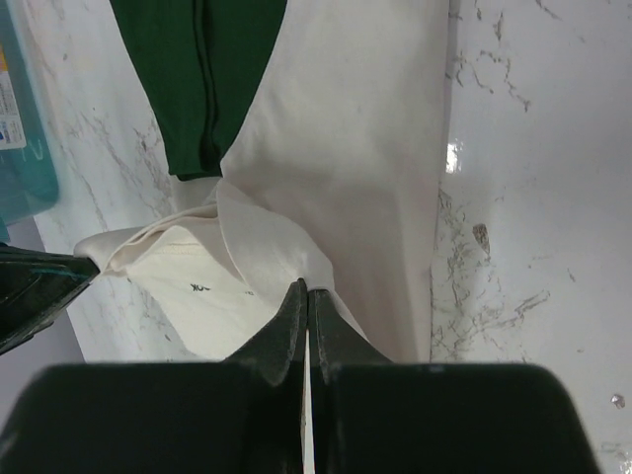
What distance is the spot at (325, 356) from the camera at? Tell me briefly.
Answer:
The spot at (325, 356) sits 0.079 metres from the camera.
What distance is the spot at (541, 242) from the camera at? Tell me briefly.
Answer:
The spot at (541, 242) sits 0.173 metres from the camera.
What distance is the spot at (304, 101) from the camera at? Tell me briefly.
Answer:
The spot at (304, 101) sits 0.222 metres from the camera.
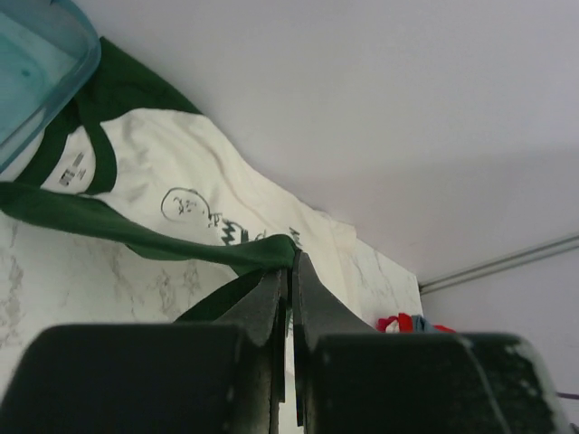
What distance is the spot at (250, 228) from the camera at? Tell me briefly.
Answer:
The spot at (250, 228) sits 0.600 metres from the camera.
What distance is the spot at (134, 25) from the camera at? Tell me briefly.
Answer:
The spot at (134, 25) sits 0.454 metres from the camera.
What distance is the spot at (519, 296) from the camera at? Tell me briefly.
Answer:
The spot at (519, 296) sits 0.840 metres from the camera.
